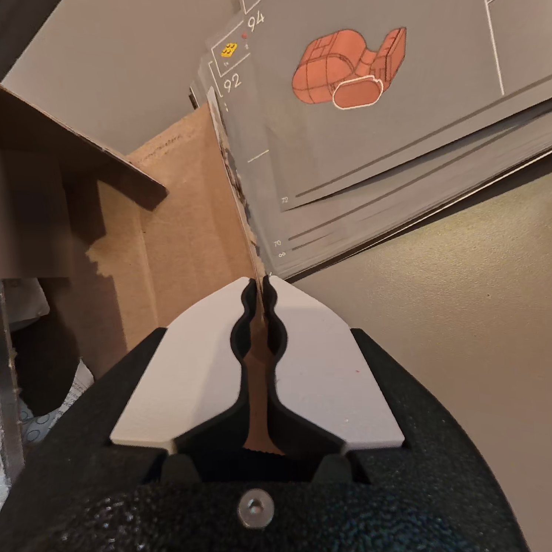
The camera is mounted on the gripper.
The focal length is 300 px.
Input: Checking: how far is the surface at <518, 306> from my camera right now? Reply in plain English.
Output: It's about 13.1 centimetres away.
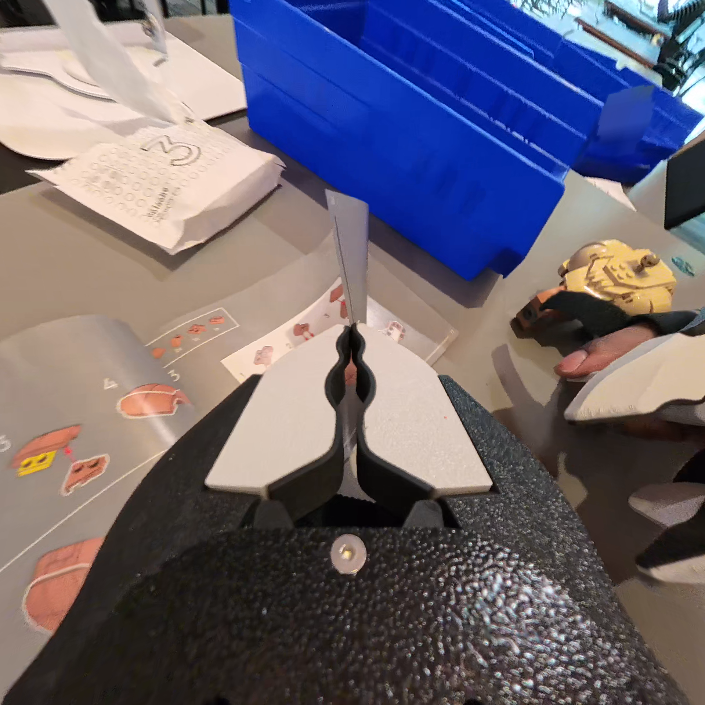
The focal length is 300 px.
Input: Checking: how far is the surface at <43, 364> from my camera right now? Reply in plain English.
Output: It's about 11.7 centimetres away.
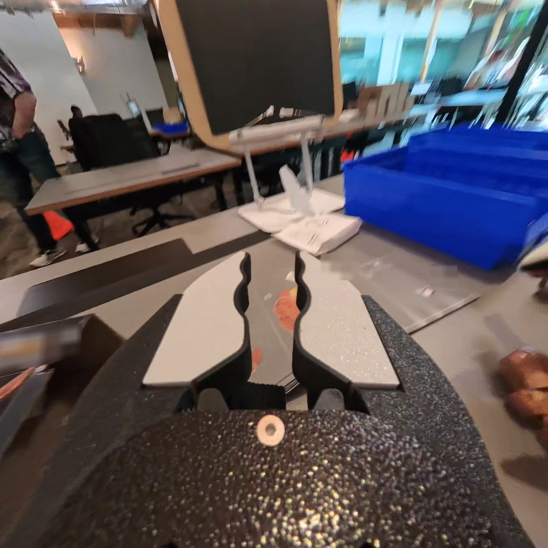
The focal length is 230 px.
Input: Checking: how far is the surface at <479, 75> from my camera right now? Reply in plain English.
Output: It's about 365.8 centimetres away.
